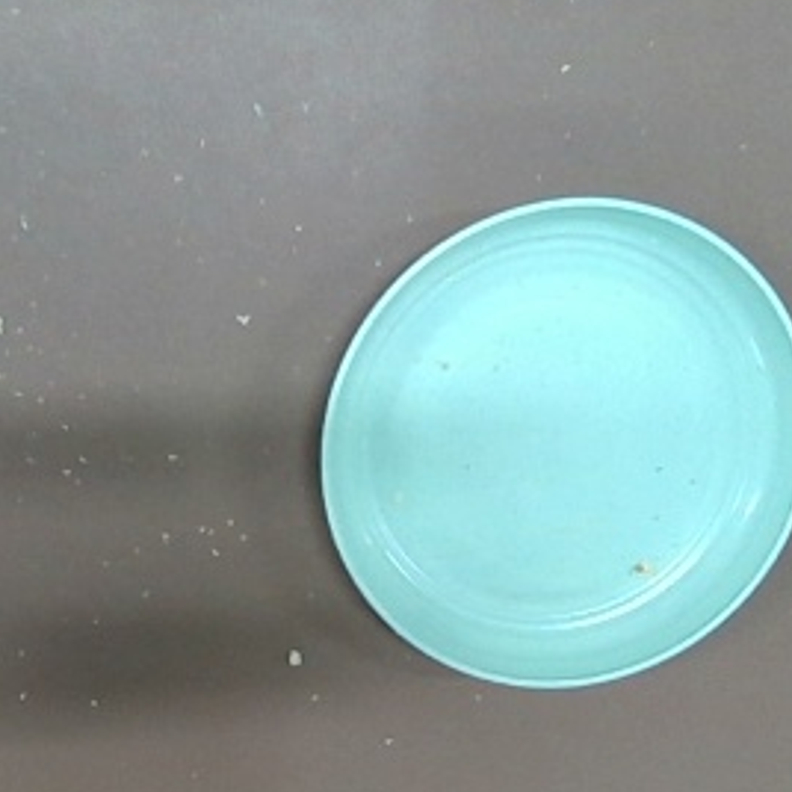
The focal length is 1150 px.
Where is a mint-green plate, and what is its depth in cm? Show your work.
Position in the image: (571, 427)
Edges: (389, 622), (748, 263)
Size in pixels = √((748 - 389)² + (622 - 263)²) = 508 px
True size ≈ 19.9 cm
Distance from the camera = focal length × true size / size in pixels = 1150 × 19.9 / 508 = 45.0 cm
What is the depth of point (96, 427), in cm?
46.7
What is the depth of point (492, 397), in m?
0.466
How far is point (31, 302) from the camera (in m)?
0.453
